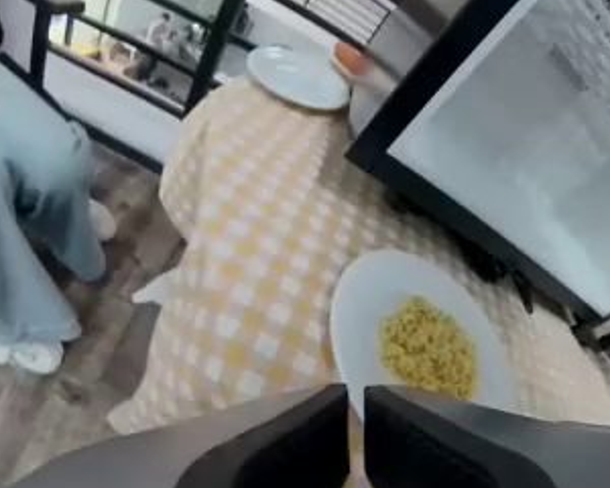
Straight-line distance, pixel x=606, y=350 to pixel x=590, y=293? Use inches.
Straight line: 3.3 inches.
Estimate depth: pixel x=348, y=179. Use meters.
Depth: 0.270 meters.
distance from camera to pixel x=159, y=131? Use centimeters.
I'd estimate 105.9 centimeters.
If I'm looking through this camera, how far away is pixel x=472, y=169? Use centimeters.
Estimated at 27.1 centimeters.
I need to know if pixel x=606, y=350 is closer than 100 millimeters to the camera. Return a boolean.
False
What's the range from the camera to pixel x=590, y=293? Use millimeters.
It's about 276 millimeters away.
